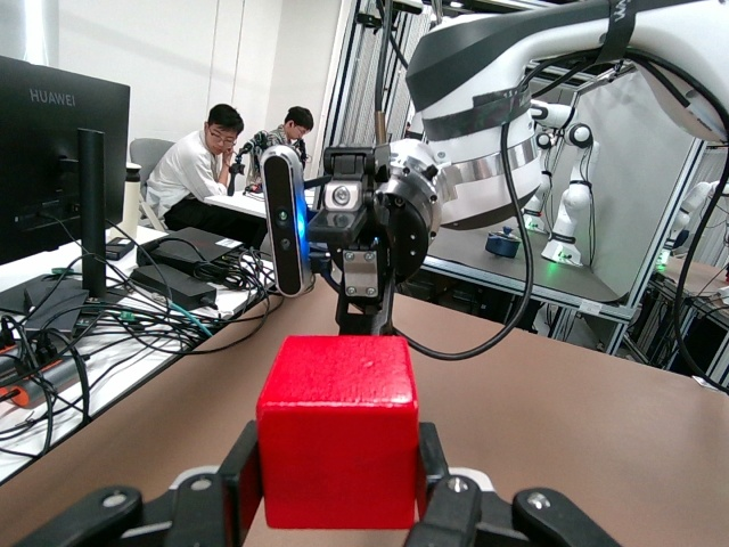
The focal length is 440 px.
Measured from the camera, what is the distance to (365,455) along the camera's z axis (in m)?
0.133

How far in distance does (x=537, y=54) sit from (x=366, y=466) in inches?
14.15

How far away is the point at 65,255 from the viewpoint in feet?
3.514

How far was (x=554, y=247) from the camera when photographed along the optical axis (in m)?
2.608

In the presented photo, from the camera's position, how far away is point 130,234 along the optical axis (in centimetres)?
125.9

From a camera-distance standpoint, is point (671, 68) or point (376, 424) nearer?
point (376, 424)

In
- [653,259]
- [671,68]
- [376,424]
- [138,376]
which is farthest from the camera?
[653,259]

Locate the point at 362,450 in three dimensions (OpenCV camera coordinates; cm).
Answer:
(-0.2, 5.2, 13.3)

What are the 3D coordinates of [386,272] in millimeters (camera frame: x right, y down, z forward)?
(16, -5, 369)

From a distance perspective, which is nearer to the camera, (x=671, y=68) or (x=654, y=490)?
(x=671, y=68)

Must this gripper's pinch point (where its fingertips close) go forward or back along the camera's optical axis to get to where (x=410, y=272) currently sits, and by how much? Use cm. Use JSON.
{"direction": "forward", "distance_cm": 21.0}

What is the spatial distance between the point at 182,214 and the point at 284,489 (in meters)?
2.720

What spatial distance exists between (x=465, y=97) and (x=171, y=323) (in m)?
0.724

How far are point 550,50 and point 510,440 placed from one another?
627 mm

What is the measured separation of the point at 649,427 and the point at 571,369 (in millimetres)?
223

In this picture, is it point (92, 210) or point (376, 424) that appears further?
point (92, 210)

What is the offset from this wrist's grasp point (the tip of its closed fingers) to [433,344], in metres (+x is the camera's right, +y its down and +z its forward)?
(0.169, 0.098, 0.907)

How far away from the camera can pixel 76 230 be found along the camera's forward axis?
91.8 cm

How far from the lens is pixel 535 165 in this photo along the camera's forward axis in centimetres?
39.0

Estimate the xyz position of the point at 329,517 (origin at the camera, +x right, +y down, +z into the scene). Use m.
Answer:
(-0.012, 0.075, 0.138)

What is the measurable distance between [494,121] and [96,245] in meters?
0.816

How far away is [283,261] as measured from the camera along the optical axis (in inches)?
13.69

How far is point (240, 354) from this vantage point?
2.729 ft

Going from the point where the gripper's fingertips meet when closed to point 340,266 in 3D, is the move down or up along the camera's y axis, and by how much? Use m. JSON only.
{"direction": "up", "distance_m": 0.072}

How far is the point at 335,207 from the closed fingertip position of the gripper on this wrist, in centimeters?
18.9

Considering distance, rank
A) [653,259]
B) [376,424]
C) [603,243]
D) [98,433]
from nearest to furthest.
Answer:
[376,424] < [98,433] < [653,259] < [603,243]

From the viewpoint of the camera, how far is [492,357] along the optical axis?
1.076 meters
